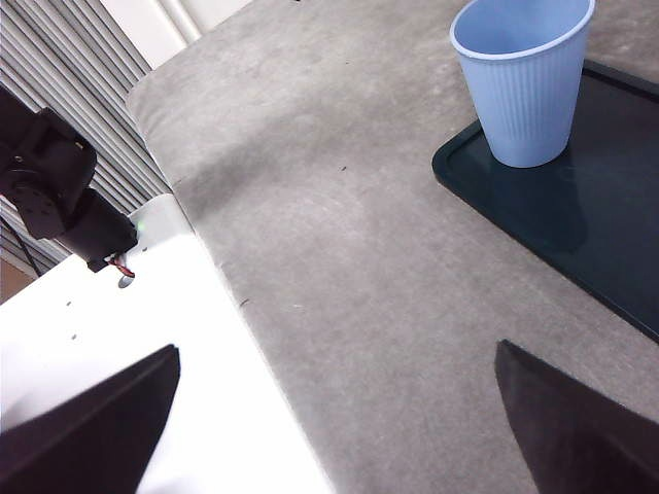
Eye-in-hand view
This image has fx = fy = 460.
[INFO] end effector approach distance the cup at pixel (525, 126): 8.7 in.
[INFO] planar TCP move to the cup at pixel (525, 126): Right by 5.0 in; up by 1.3 in.
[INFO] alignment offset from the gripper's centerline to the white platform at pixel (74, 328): Left by 10.1 in; down by 6.6 in.
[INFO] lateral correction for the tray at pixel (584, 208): Right.
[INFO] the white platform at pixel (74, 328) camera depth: 17.9 in.
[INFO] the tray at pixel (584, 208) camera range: 12.5 in.
